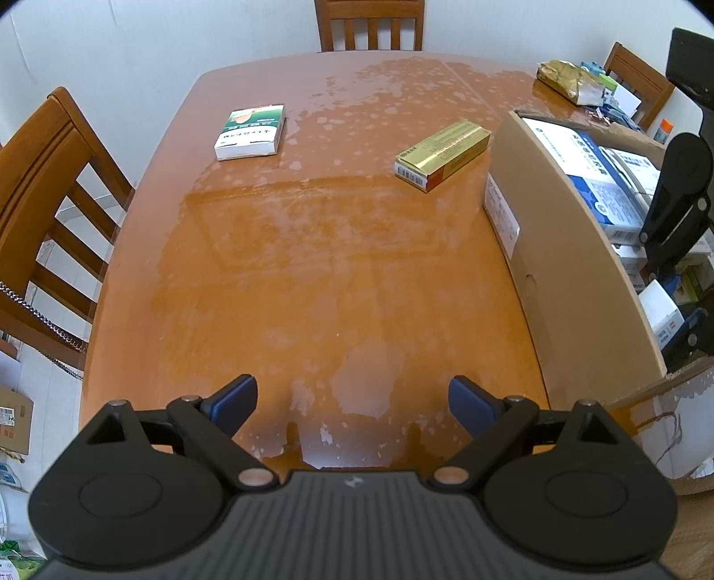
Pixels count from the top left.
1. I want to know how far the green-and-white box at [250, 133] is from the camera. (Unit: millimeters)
309 mm
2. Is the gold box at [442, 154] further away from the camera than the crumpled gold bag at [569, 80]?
no
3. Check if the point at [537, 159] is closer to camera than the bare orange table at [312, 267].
yes
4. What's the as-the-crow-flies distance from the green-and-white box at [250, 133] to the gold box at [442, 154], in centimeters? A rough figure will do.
20 cm
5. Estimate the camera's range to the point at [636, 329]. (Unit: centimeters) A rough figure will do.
11 cm
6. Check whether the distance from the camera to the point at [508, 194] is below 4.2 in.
no
